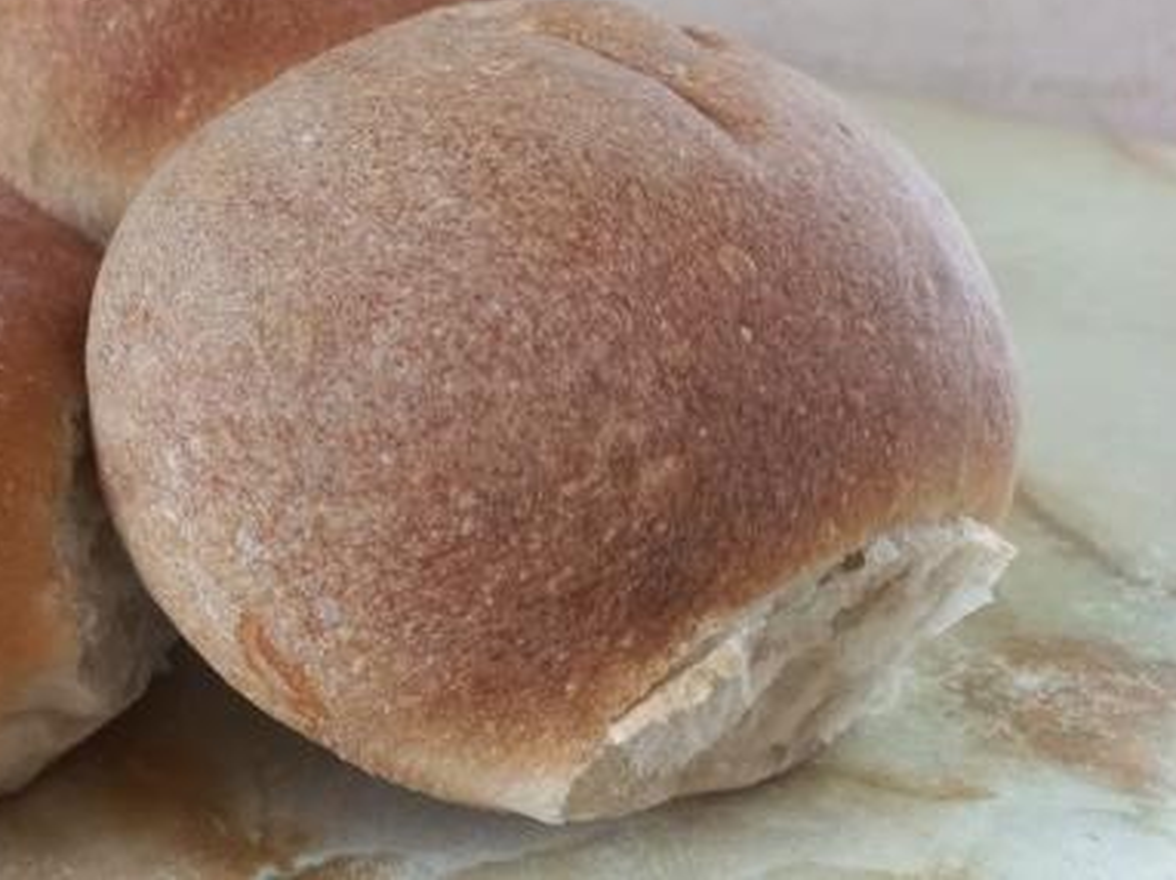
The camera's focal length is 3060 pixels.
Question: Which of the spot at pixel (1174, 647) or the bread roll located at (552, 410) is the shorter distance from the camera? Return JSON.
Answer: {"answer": "bread roll located at (552, 410)"}

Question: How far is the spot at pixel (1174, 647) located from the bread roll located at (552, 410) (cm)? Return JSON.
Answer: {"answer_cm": 12.0}

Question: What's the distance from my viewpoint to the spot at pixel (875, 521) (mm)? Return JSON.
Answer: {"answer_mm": 331}

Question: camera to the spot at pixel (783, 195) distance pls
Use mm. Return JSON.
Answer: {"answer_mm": 335}

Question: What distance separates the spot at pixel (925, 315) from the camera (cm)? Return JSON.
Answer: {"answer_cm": 33.6}

